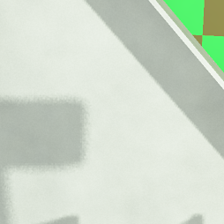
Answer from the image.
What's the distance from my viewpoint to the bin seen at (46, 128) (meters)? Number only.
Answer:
0.287
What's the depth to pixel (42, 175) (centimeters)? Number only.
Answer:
29.5
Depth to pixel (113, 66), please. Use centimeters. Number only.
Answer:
27.3
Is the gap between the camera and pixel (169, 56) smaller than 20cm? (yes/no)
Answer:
No.
